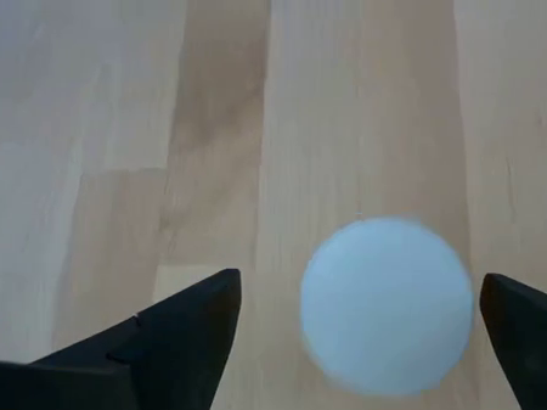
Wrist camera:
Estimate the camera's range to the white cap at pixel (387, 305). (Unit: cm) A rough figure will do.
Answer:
10
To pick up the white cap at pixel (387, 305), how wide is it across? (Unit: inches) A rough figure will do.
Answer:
2
